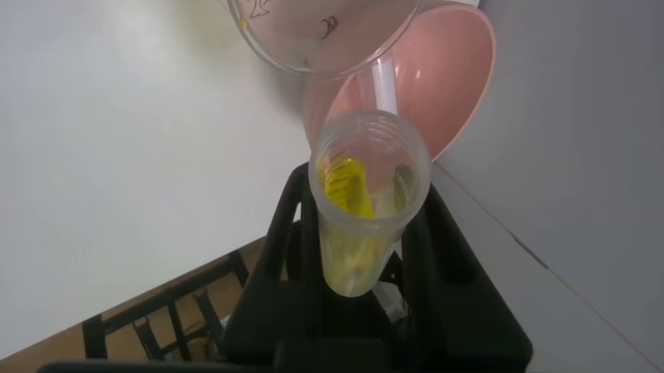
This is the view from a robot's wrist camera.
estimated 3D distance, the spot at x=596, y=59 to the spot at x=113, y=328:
96.2 cm
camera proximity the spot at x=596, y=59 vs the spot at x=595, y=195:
the spot at x=596, y=59
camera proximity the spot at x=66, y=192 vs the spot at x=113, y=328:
the spot at x=66, y=192
